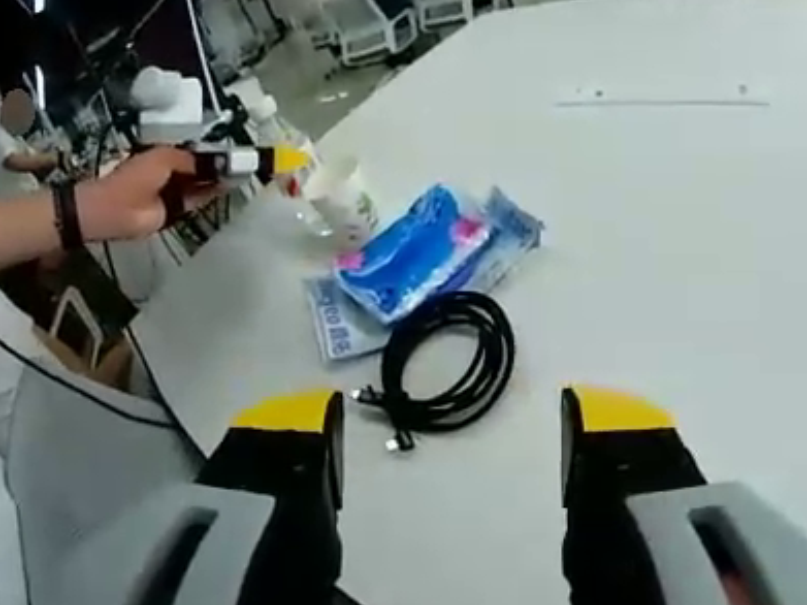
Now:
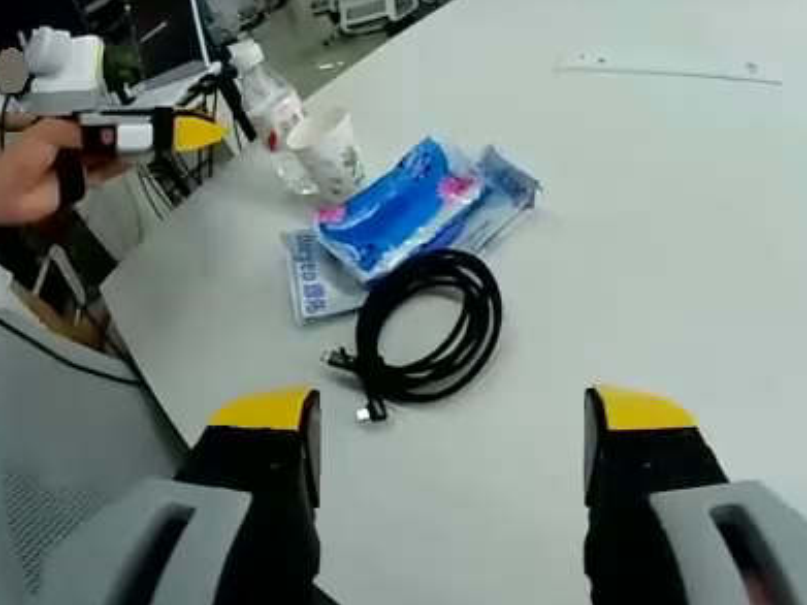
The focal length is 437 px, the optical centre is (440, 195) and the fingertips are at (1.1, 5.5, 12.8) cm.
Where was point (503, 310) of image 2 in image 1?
[515, 345]
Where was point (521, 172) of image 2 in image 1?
[525, 213]
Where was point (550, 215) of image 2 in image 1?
[555, 253]
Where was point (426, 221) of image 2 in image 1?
[440, 264]
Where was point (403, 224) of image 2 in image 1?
[419, 267]
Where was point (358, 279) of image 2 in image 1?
[379, 321]
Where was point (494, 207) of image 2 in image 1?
[503, 247]
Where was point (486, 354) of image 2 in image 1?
[501, 385]
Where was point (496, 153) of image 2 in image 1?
[502, 195]
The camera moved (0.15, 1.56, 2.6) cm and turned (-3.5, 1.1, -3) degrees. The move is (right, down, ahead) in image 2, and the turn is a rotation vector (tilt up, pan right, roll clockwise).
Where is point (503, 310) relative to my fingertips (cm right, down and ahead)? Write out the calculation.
Same point in image 1: (515, 345)
Lens distortion: small
Corrected for the turn = (515, 345) rotated by (3.5, -1.1, 3) degrees = (498, 319)
Disparity in y = 319 - 310 = 9 px, too small to triangulate
Depth by eye ≈ 27.2 cm
Right of the camera ≈ 4.1 cm
Down from the camera ≈ 7.4 cm
From the fingertips = (right, down, depth) - fingertips = (4.1, 7.4, 27.2) - (1.1, 5.5, 12.8) = (3.0, 1.9, 14.4) cm
Is that point where the fingertips would close? no
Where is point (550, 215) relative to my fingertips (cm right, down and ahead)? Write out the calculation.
Same point in image 1: (555, 253)
Lens distortion: too large to triangulate
Depth by eye ≈ 32.8 cm
Right of the camera ≈ 8.4 cm
Down from the camera ≈ 1.6 cm
From the fingertips = (right, down, depth) - fingertips = (8.4, 1.6, 32.8) - (1.1, 5.5, 12.8) = (7.3, -3.9, 20.0) cm
Is that point where the fingertips would close? no
